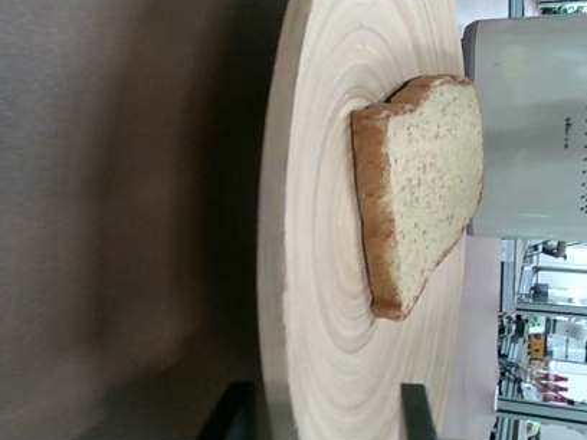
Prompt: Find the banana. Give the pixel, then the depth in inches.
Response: Banana not found.

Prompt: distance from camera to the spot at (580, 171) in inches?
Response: 21.5

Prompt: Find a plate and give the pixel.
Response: (330, 347)

